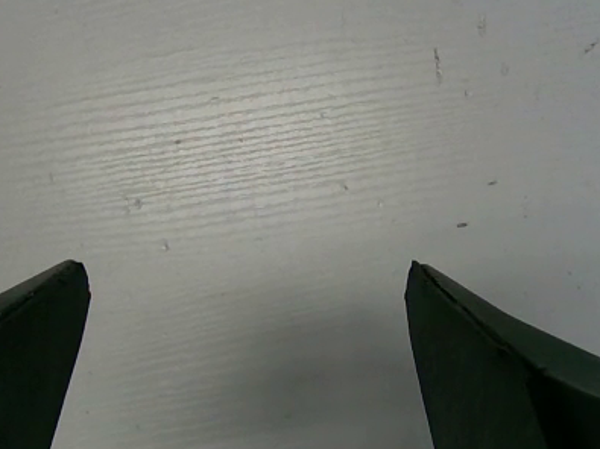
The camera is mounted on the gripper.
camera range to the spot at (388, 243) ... 25.8 centimeters
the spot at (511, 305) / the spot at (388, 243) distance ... 5.8 centimeters
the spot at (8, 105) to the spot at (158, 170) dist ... 7.6 centimeters
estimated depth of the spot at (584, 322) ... 25.5 centimeters
